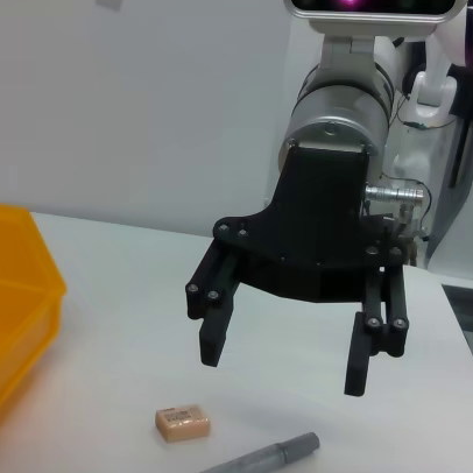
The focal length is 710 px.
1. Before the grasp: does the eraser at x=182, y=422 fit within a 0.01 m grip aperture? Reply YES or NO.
NO
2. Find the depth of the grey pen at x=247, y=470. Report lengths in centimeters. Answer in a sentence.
The grey pen at x=247, y=470 is at a depth of 44.6 cm.
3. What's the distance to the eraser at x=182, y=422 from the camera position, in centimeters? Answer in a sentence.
The distance from the camera to the eraser at x=182, y=422 is 48.2 cm.
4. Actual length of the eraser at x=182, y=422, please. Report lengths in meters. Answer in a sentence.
Measured along its longest side, the eraser at x=182, y=422 is about 0.036 m.
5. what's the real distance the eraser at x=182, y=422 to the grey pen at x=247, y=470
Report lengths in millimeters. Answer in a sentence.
Going straight from the eraser at x=182, y=422 to the grey pen at x=247, y=470 covers 56 mm.
